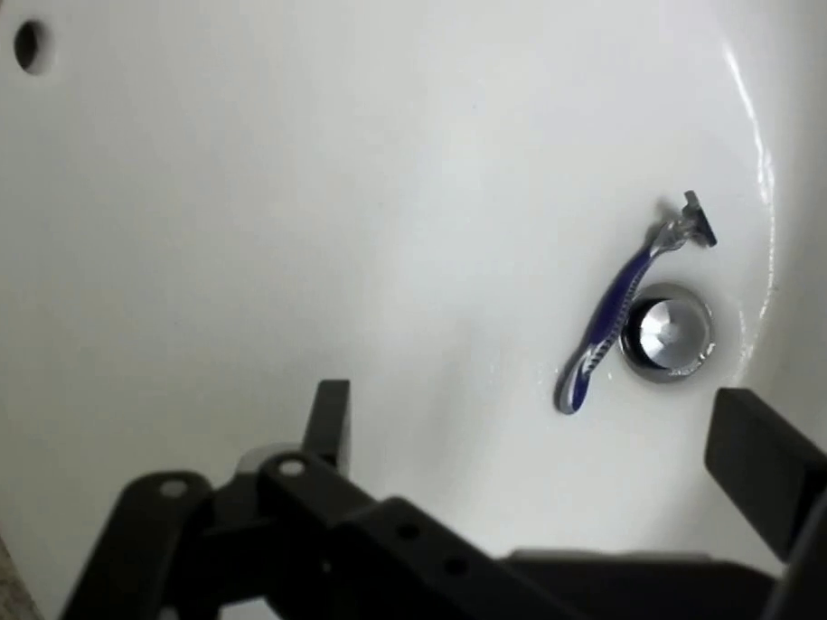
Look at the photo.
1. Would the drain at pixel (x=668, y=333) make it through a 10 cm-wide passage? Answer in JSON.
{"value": true}
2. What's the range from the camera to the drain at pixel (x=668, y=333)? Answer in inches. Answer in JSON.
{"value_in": 13.5}
